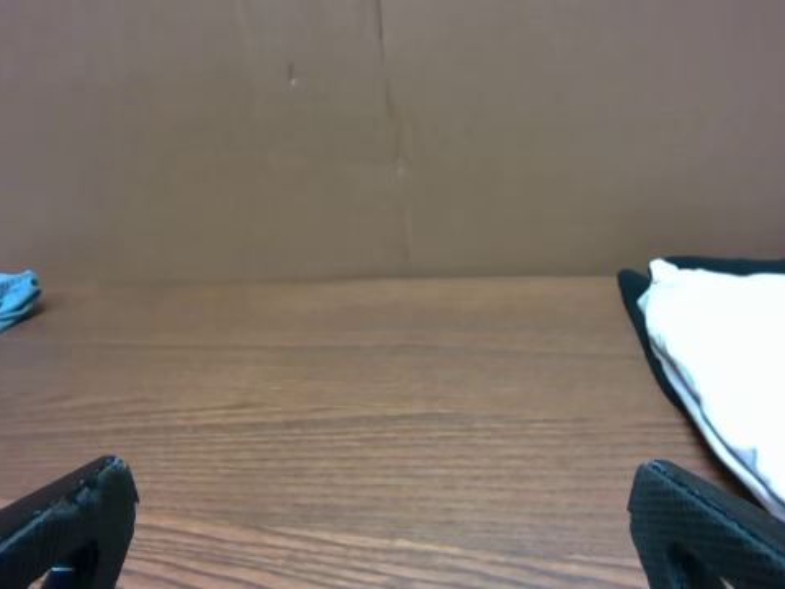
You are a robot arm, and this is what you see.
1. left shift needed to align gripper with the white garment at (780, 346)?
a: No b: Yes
a
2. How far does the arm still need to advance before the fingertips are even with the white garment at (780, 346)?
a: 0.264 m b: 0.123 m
a
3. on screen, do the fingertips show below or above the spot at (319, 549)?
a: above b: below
a
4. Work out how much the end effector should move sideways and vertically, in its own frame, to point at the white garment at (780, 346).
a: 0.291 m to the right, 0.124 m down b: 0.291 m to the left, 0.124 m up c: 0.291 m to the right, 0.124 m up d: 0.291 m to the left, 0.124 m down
a
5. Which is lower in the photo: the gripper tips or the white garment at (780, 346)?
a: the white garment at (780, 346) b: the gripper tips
b
